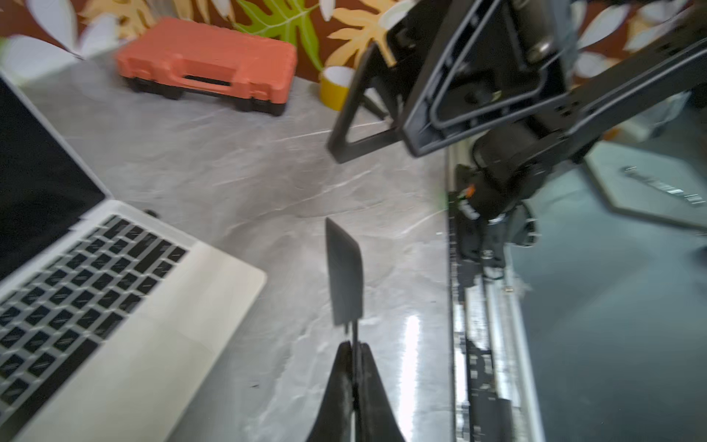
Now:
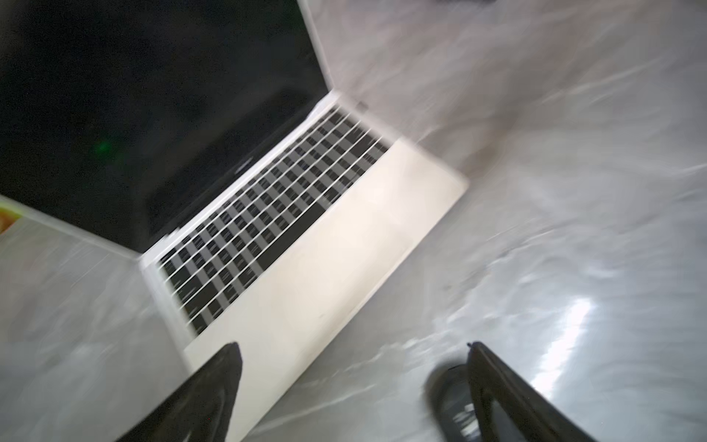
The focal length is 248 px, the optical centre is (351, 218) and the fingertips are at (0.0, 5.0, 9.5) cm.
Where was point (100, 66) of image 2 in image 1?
out of view
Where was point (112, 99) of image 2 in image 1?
out of view
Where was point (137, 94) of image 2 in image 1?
out of view
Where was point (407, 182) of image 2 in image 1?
[207, 286]
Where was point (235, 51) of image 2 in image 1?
out of view
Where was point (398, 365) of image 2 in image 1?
out of view
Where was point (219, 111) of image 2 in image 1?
out of view
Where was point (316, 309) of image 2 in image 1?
out of view
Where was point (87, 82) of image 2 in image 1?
out of view
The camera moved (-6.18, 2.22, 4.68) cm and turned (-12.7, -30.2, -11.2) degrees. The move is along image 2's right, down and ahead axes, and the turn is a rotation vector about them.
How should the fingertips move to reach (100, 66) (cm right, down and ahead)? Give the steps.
In image 1: out of view, so can't triangulate
Estimated depth ≈ 19.0 cm
Right of the camera ≈ -19.3 cm
Down from the camera ≈ -10.9 cm
Offset = (right, down, depth) − fingertips = (-19.3, -10.9, 19.0) − (0.0, 5.0, 9.5) = (-19.3, -15.9, 9.5) cm
Would closing now pinch that exact spot? no
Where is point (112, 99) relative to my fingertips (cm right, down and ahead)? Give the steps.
In image 1: out of view, so can't triangulate
Estimated depth ≈ 20.3 cm
Right of the camera ≈ -19.7 cm
Down from the camera ≈ -9.2 cm
Offset = (right, down, depth) − fingertips = (-19.7, -9.2, 20.3) − (0.0, 5.0, 9.5) = (-19.7, -14.2, 10.8) cm
Would closing now pinch that exact spot? no
